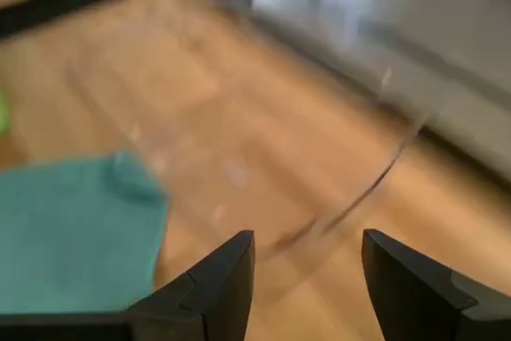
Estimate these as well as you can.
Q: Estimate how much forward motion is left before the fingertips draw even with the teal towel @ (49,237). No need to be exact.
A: 0.15 m
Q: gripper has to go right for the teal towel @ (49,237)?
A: Nope
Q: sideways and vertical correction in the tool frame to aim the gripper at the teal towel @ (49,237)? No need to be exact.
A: Left: 0.21 m, down: 0.09 m
